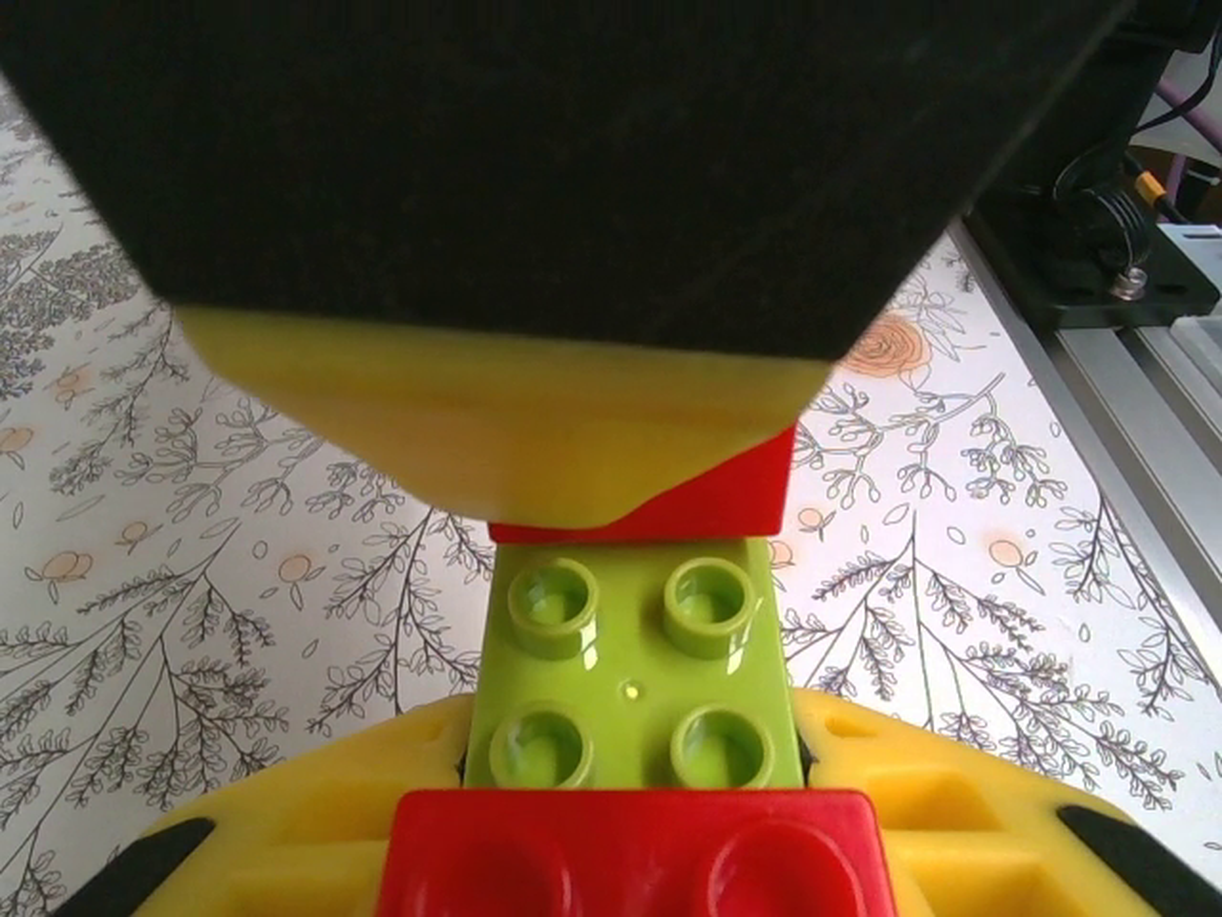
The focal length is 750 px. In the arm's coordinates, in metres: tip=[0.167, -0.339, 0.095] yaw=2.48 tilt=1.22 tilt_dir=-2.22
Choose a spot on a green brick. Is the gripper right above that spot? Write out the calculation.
Green brick: at (634, 669)
Spot straight below the gripper: (631, 732)
Error right in the image ≈ 0.001 m
Error up in the image ≈ -0.004 m
Image right, in the arm's axes = (cos(yaw), sin(yaw)) = (cos(2.48), sin(2.48)) = (-0.789, 0.614)
Image up, in the arm's axes = (-sin(yaw), cos(yaw)) = (-0.614, -0.789)
Move = error right × image right + error up × image up = 0.001 × (-0.789, 0.614) + (-0.004) × (-0.614, -0.789) = (0.002, 0.004) m
Target = tip + move = (0.167, -0.339) + (0.002, 0.004) = (0.169, -0.335) m
Distance to move = √(0.002² + 0.004²) = 0.004 m
Lined up (within 0.02 m)? 0.004 < 0.02, so yes
